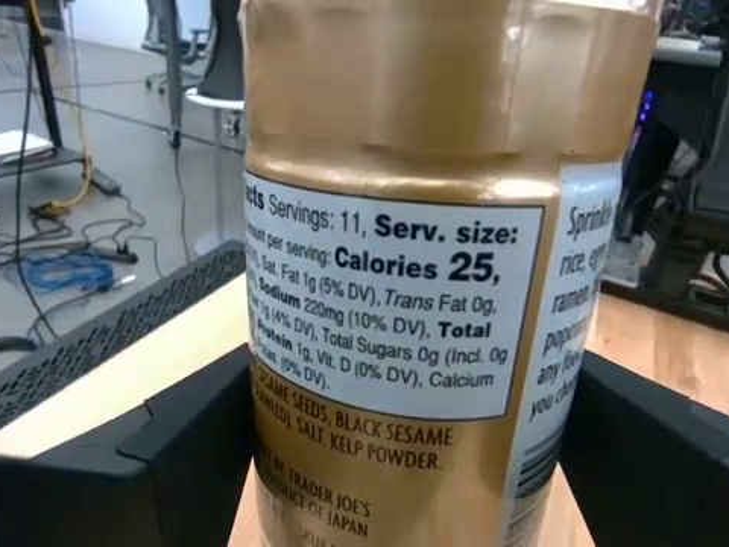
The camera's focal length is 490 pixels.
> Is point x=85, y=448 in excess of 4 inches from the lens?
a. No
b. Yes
a.
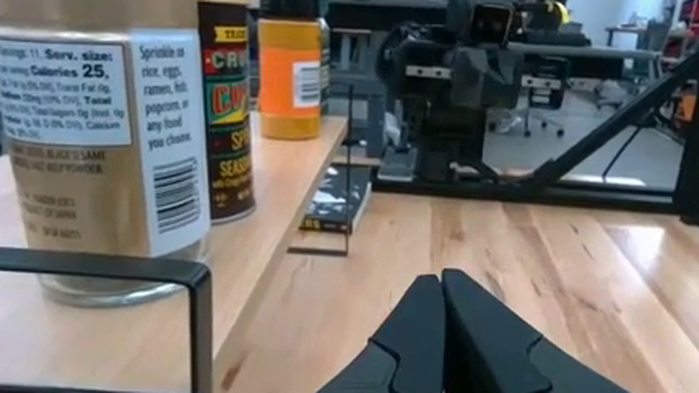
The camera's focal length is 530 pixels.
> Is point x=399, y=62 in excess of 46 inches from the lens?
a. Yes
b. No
b.
